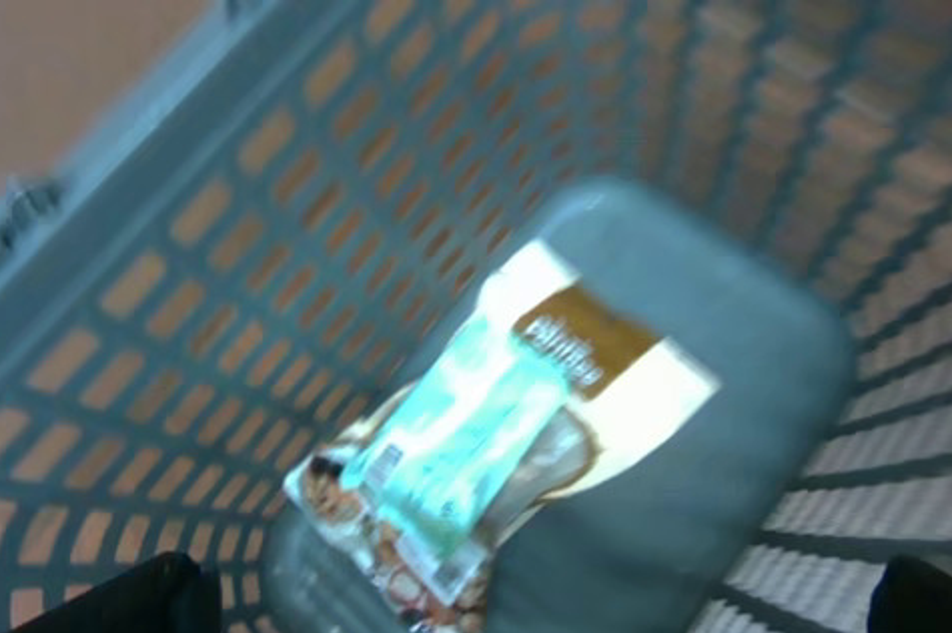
Prompt: need to line the fingers up with the small barcode at (387, 461), which way, left or right? Tell me briefly.
Response: Left, judging by the image.

Prompt: Which way must you shift to be aligned with the teal packet at (431, 469): left or right? Tell me briefly.
Response: Left, as far as I can tell.

